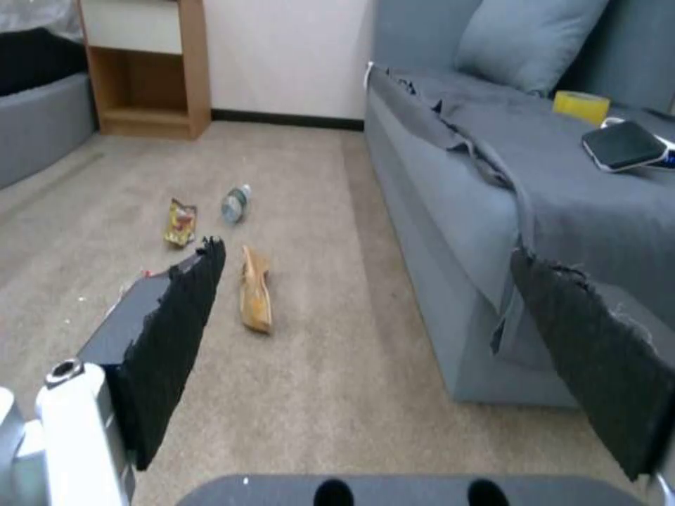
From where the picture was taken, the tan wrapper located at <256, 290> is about 0.70 meters away.
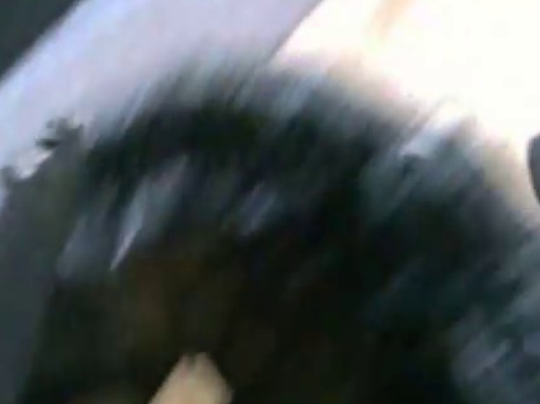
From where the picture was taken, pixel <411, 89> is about 0.75 meters away.
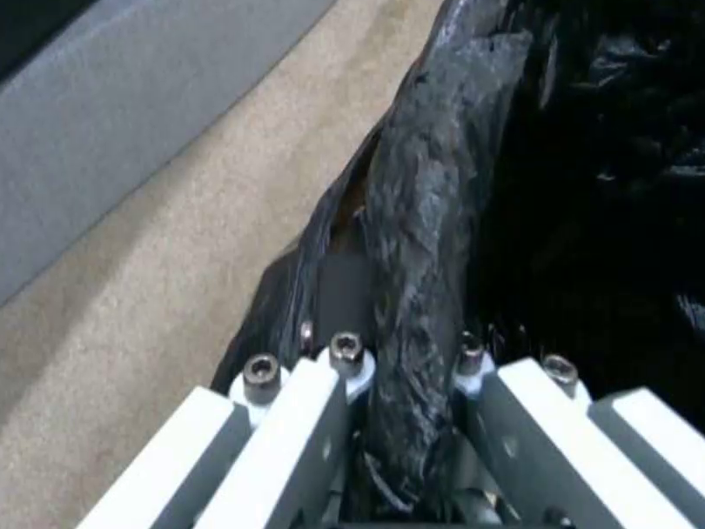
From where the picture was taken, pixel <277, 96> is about 0.64 meters away.
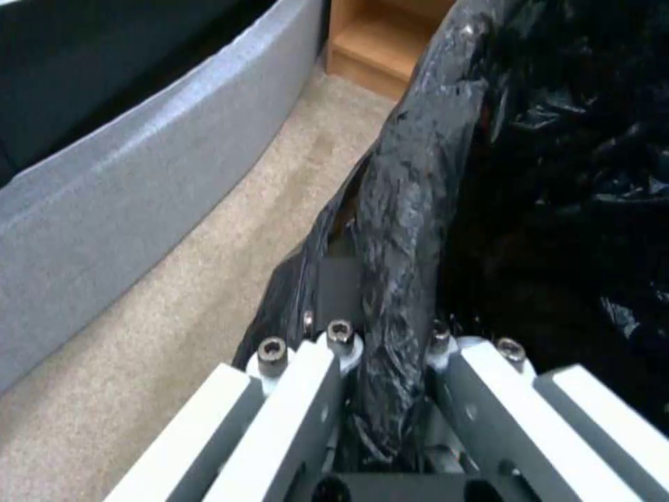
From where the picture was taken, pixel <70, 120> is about 0.40 meters away.
